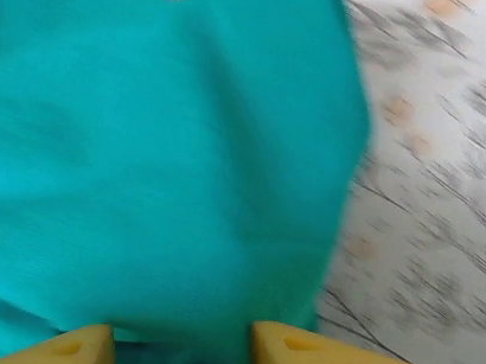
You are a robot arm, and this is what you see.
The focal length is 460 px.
forward gripper travel left to the cloth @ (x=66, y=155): 4.0 centimetres
the cloth side relative to gripper (left/right): left
Cam-frame TCP up/down to face the cloth: up
